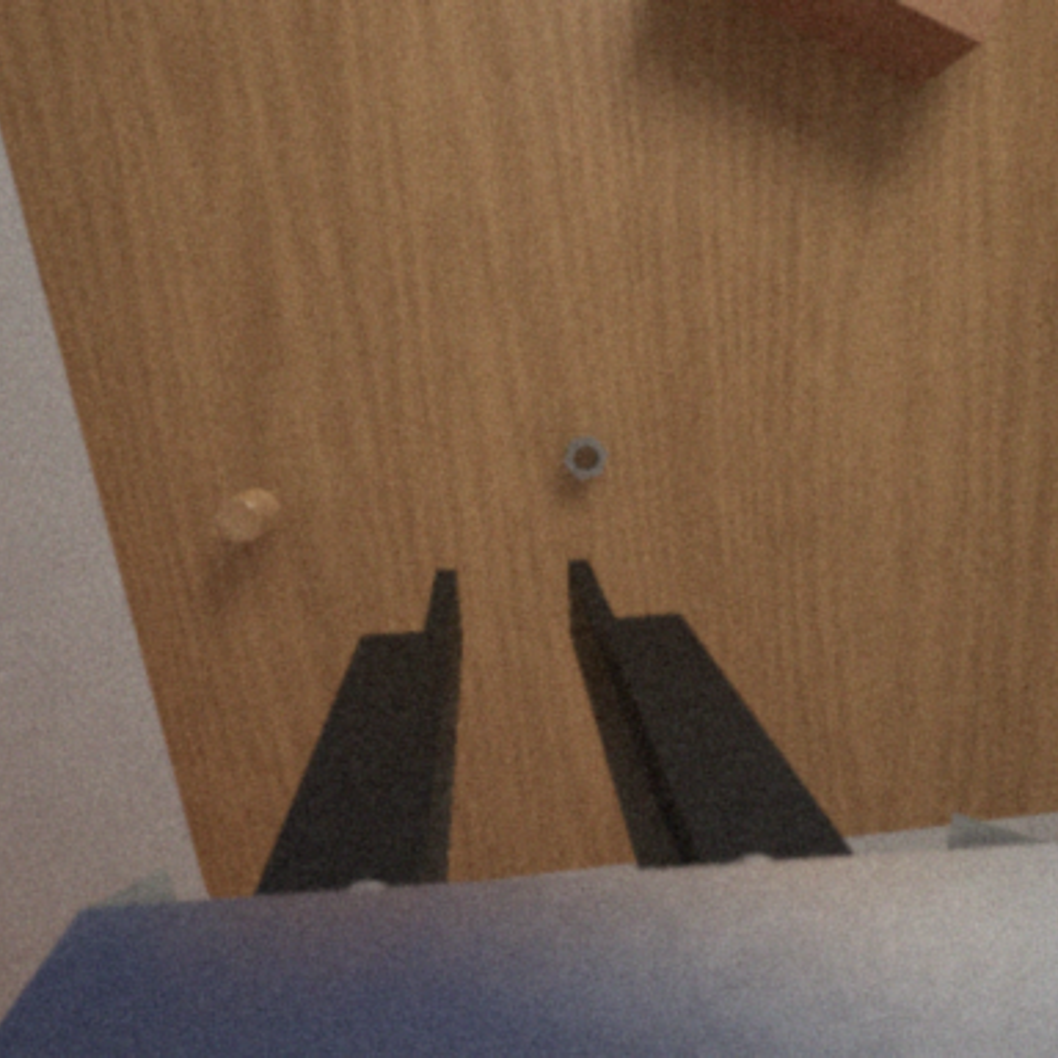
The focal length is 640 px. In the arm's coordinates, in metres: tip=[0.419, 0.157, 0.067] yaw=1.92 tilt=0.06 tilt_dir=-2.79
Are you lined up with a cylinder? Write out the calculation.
Cylinder: at (246, 516)
Going straight down, the gripper lands at: (503, 523)
Gap right in the picture ≈ -0.100 m
Gap up in the picture ≈ 0.014 m
Picture right, in the arm's axes = (cos(yaw), sin(yaw)) = (cos(1.92), sin(1.92)) = (-0.342, 0.940)
Picture up, in the arm's axes = (-sin(yaw), cos(yaw)) = (-0.940, -0.342)
Move = gap right * picture right + gap up * picture up = -0.100 * (-0.342, 0.940) + 0.014 * (-0.940, -0.342) = (0.021, -0.099) m
New position = tip + move = (0.419, 0.157) + (0.021, -0.099) = (0.440, 0.058) m
Distance to move = sqrt(0.021^2 + (-0.099)^2) = 0.101 m
Lined up (within 0.02 m)? 0.101 >= 0.02, so no
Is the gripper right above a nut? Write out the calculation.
Nut: at (599, 455)
Going straight down, the gripper lands at: (503, 523)
Gap right in the picture ≈ 0.041 m
Gap up in the picture ≈ 0.027 m
Picture right, in the arm's axes = (cos(yaw), sin(yaw)) = (cos(1.92), sin(1.92)) = (-0.342, 0.940)
Picture up, in the arm's axes = (-sin(yaw), cos(yaw)) = (-0.940, -0.342)
Move = gap right * picture right + gap up * picture up = 0.041 * (-0.342, 0.940) + 0.027 * (-0.940, -0.342) = (-0.039, 0.029) m
New position = tip + move = (0.419, 0.157) + (-0.039, 0.029) = (0.380, 0.186) m
Distance to move = sqrt((-0.039)^2 + 0.029^2) = 0.049 m
Lined up (within 0.02 m)? 0.049 >= 0.02, so no
